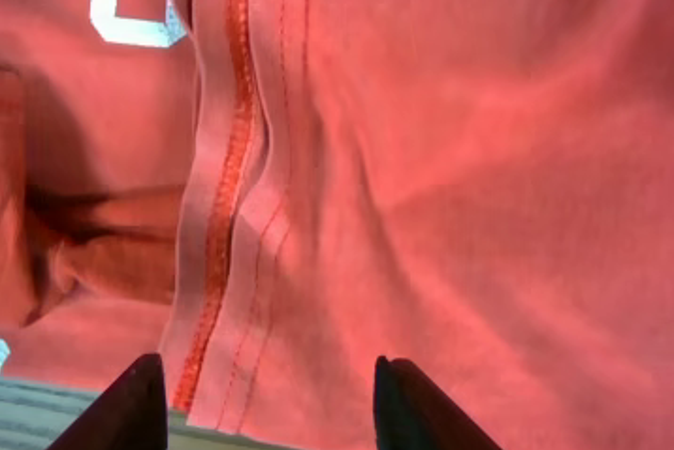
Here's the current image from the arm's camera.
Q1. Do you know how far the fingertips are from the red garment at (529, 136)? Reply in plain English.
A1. approx 98 millimetres

